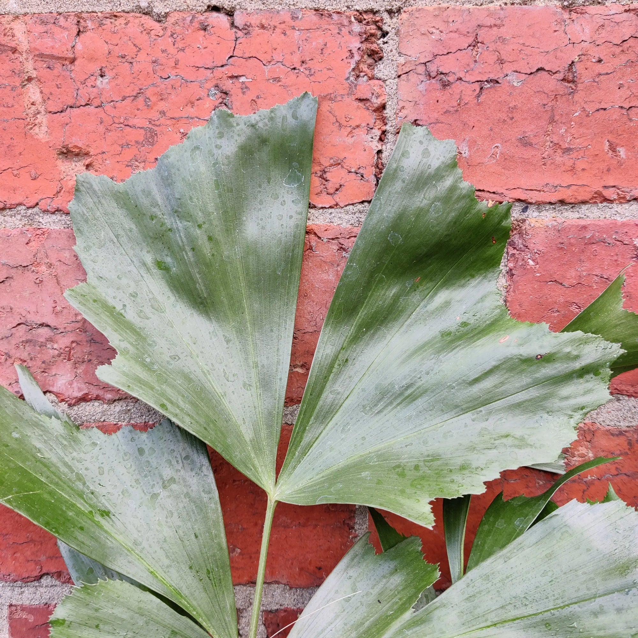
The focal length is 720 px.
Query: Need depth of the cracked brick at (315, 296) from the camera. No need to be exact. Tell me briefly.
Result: Depth: 305 mm.
